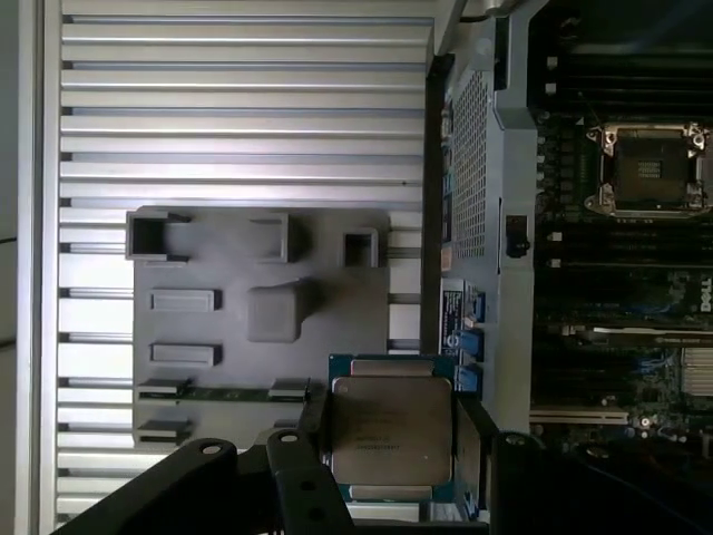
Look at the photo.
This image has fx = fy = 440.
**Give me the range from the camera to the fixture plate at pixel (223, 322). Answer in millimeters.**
375 millimeters

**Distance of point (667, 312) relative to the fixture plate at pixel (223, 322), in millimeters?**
368 millimeters

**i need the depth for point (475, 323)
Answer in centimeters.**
24.0 centimeters

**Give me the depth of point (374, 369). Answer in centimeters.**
15.9 centimeters

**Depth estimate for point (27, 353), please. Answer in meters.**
0.384 meters

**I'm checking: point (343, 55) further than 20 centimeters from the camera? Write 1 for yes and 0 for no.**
1

